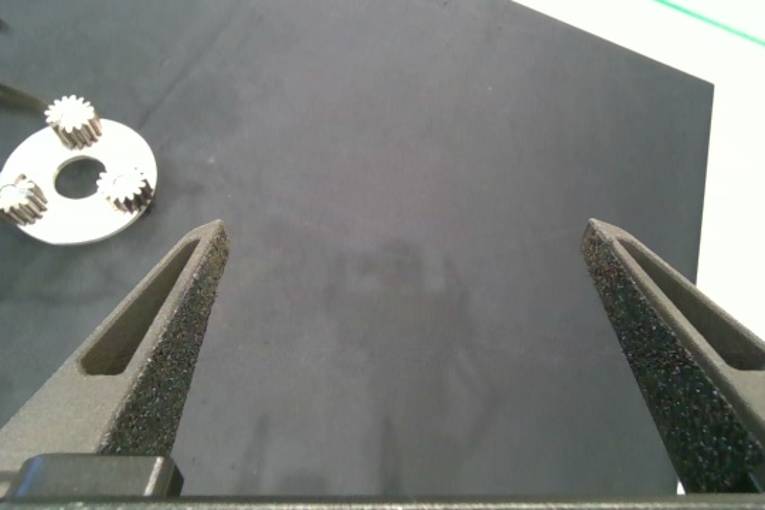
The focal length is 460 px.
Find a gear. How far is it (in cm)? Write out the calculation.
Position in the image: (74, 121)
Endpoints: (57, 99), (92, 143)
Size in the image = sqrt((92 - 57)**2 + (143 - 99)**2) = 56 px
Real size ~ 5.2 cm
Distance = focal length * real size / size in the image = 460 * 5.2 / 56 = 42.7 cm
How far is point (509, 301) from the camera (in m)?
0.460
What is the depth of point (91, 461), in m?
0.064
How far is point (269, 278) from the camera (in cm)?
43.7
